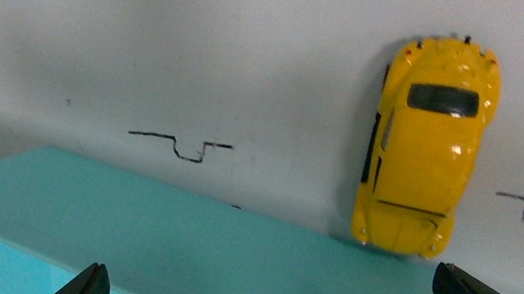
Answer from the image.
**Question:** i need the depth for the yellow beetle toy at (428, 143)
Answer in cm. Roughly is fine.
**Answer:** 17 centimetres

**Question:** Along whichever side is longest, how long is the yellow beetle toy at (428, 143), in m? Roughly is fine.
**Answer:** 0.10 metres

